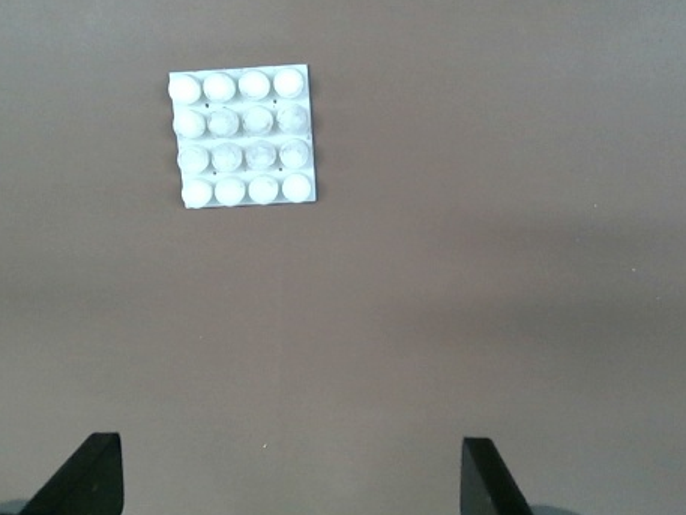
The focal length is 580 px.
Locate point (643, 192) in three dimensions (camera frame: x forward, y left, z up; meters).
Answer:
(0.556, -0.288, 0.062)

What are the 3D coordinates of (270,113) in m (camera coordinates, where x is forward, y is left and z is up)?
(0.528, 0.066, 0.132)

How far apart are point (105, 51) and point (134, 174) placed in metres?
0.115

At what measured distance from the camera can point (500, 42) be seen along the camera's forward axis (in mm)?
519

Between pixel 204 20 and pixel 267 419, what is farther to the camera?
pixel 267 419

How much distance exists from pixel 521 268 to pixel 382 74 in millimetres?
233

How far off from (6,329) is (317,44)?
0.431 m

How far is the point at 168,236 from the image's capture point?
0.573 m

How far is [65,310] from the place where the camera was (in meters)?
0.594

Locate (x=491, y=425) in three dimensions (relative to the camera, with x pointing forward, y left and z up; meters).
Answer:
(0.626, -0.158, -0.179)

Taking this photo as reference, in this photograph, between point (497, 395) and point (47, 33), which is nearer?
point (47, 33)

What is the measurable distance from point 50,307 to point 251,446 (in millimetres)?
258

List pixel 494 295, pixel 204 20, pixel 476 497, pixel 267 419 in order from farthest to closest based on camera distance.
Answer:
pixel 267 419 > pixel 494 295 > pixel 204 20 > pixel 476 497

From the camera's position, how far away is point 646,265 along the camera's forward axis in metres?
0.576

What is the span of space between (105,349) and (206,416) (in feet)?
0.419

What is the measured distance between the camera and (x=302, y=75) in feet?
1.719

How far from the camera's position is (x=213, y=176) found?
1.804 feet

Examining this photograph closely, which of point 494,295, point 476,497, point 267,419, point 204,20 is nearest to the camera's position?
point 476,497

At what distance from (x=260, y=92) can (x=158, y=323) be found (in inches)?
10.17

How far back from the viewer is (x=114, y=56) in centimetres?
52.5

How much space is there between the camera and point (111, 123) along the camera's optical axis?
54.2 centimetres

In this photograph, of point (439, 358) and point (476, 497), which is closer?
point (476, 497)

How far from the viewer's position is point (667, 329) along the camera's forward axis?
59.4cm
